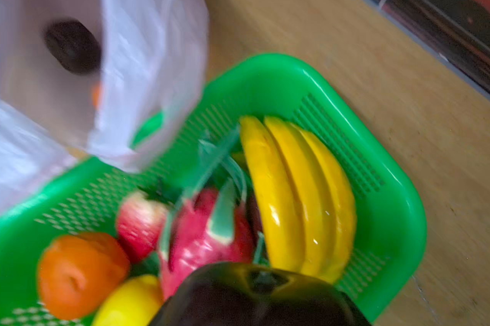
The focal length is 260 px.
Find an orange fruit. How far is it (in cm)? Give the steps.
Pixel: (84, 266)
Edges: (50, 245), (105, 298)
Size in pixels = √((105 - 50)² + (298 - 245)²) = 76 px
True size ≈ 6.8 cm
Depth = focal length · true size / size in pixels = 260 · 6.8 / 76 = 23.3 cm
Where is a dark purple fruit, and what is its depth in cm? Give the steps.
Pixel: (71, 43)
Edges: (58, 60), (90, 31)
Size in pixels = √((90 - 58)² + (60 - 31)²) = 43 px
True size ≈ 5.4 cm
Depth = focal length · true size / size in pixels = 260 · 5.4 / 43 = 32.7 cm
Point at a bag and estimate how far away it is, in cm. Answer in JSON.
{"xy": [145, 12], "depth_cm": 17.8}
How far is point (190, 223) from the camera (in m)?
0.24
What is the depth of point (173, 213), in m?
0.25
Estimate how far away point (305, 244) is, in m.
0.24
